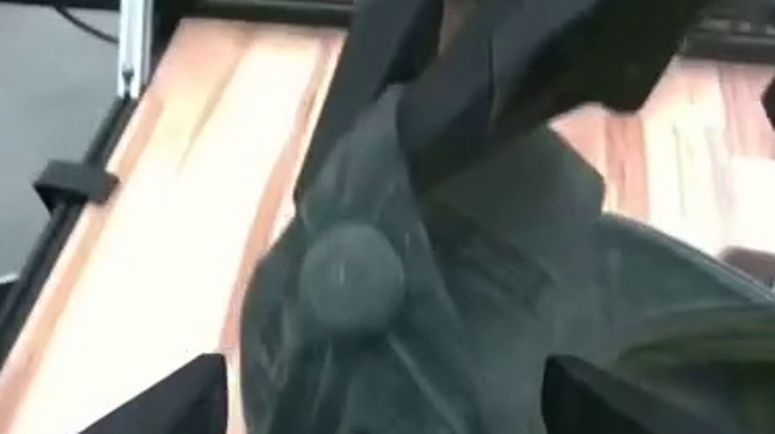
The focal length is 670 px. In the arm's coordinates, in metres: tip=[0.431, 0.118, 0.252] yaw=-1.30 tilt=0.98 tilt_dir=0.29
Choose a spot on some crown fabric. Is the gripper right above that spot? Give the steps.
Crown fabric: pixel (373, 207)
Going straight down, the gripper lands at: (387, 377)
Error right in the image ≈ -0.001 m
Error up in the image ≈ 0.021 m
Image right, in the arm's axes = (cos(yaw), sin(yaw)) = (cos(-1.30), sin(-1.30)) = (0.267, -0.964)
Image up, in the arm's axes = (-sin(yaw), cos(yaw)) = (0.964, 0.267)
Move = error right × image right + error up × image up = -0.001 × (0.267, -0.964) + 0.021 × (0.964, 0.267) = (0.020, 0.007) m
Goal = tip + move = (0.431, 0.118) + (0.020, 0.007) = (0.451, 0.125) m
Distance to move = √(0.020² + 0.007²) = 0.021 m
Lined up (within 0.02 m)? 0.021 ≥ 0.02, so no
